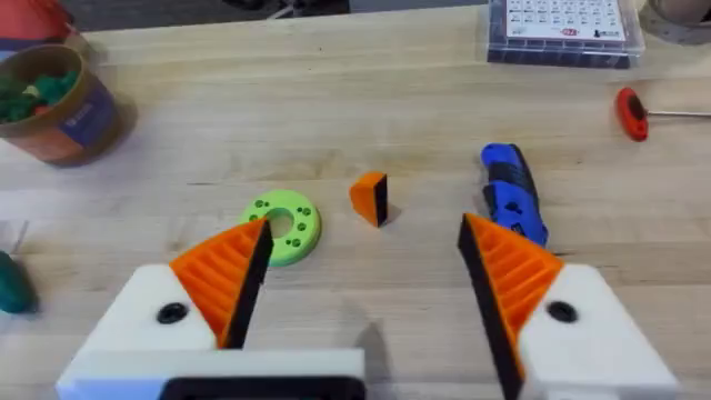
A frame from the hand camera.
<question>I'd like to know the distance between the blue screwdriver seen at [511, 202] and the surface at [176, 65].</question>
<answer>53.3 cm.</answer>
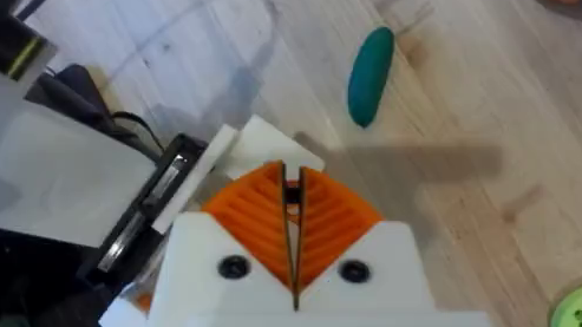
<question>I'd like to know the distance between the teal-green vegetable seen at [370, 74] and the surface at [341, 136].</question>
<answer>6.7 cm.</answer>
